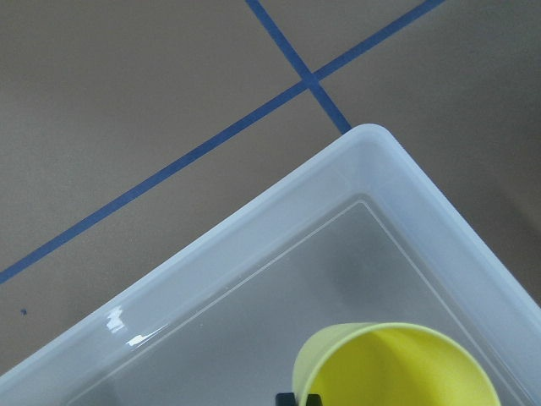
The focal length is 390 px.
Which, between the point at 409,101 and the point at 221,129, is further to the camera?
the point at 221,129

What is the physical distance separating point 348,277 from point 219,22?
26.1 cm

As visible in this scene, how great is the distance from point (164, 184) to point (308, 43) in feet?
0.582

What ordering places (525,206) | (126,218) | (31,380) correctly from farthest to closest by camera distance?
1. (126,218)
2. (525,206)
3. (31,380)

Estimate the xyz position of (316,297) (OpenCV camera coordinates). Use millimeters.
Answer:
(34, 69, 295)

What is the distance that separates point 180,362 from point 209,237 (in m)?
0.137

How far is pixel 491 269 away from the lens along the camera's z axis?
0.639ft

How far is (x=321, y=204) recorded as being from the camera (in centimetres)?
29.6

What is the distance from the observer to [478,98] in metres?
0.308

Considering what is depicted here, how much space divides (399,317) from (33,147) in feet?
1.179

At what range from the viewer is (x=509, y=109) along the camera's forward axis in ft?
0.989

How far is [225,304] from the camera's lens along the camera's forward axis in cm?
30.7

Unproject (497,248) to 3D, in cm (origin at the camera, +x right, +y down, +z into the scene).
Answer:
(16.2, 3.1, 28.1)

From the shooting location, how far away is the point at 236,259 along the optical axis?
0.949 ft

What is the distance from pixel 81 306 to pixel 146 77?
0.214 metres

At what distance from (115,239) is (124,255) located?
0.057 feet

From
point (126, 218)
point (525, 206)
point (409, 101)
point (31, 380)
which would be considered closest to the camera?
point (31, 380)

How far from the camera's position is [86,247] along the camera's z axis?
34.2 cm

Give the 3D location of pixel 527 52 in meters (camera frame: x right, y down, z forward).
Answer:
(0.203, -0.121, 0.309)

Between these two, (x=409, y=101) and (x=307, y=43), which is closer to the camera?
(x=409, y=101)

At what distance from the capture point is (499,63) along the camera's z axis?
31.1 cm

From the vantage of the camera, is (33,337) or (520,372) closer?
(520,372)

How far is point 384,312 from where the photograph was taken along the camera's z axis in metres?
0.283
